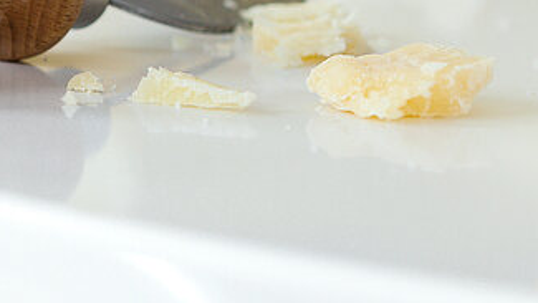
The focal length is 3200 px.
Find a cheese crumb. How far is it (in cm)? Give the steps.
Location: (403, 83)
Edge pixels: (308, 85), (492, 75)
Apparent span = sqrt((492 - 308)^2 + (85 - 75)^2) = 184 px
Physical span ≈ 2.9 cm
Depth = focal length * physical span / apparent span = 3200 * 2.9 / 184 = 50.4 cm
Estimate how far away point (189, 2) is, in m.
0.558
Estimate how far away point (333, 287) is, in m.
0.438
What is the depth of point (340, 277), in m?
0.438
